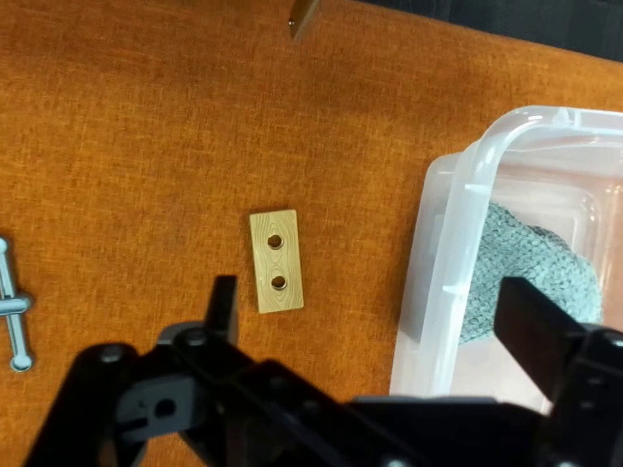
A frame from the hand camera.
In this image, the depth of the flat rectangular block @ 276,263 is roughly 41.5 centimetres.
Of the two, pixel 488,52 and the translucent plastic storage box @ 459,266, the one nearest the camera is the translucent plastic storage box @ 459,266.
Straight-line distance, pixel 520,28 to the translucent plastic storage box @ 459,266: 83.6 centimetres.
When pixel 363,28 and pixel 298,441 are compared by camera distance, the farther is pixel 363,28.
In camera coordinates, pixel 179,95 has a depth of 38.6 centimetres.
In this image, the depth of pixel 293,136 is roughly 40.7 centimetres.
Comparing pixel 158,45 with pixel 520,28, the nearer to the camera is pixel 158,45.
